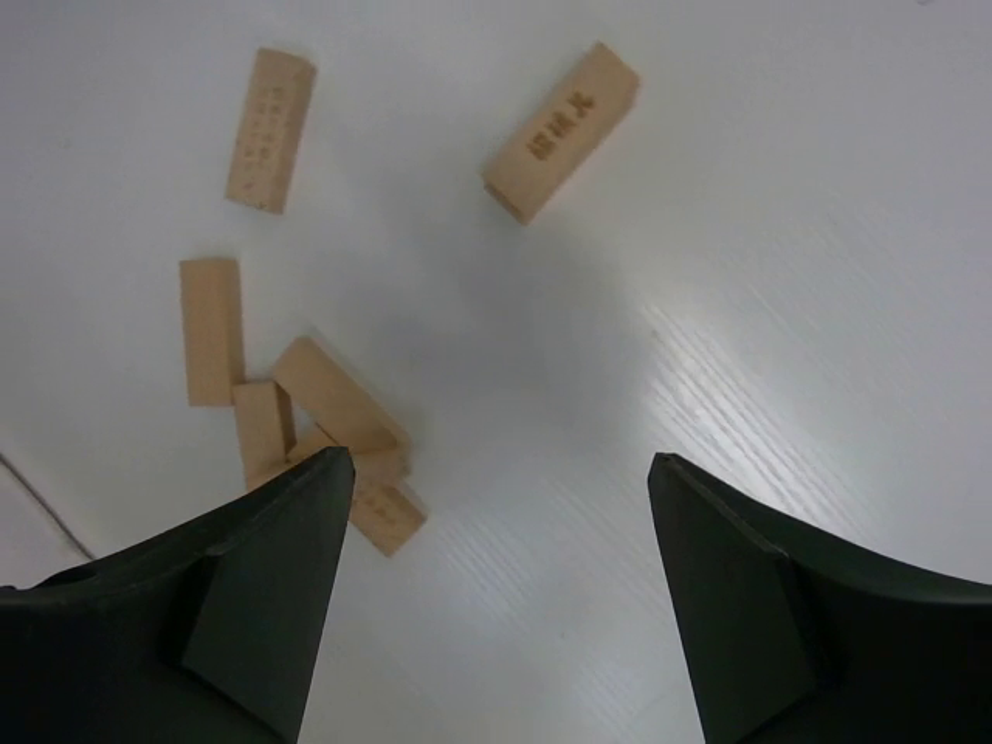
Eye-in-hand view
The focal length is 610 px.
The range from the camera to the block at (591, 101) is 26 cm.
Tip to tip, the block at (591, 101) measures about 8 cm.
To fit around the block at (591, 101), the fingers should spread 3 cm.
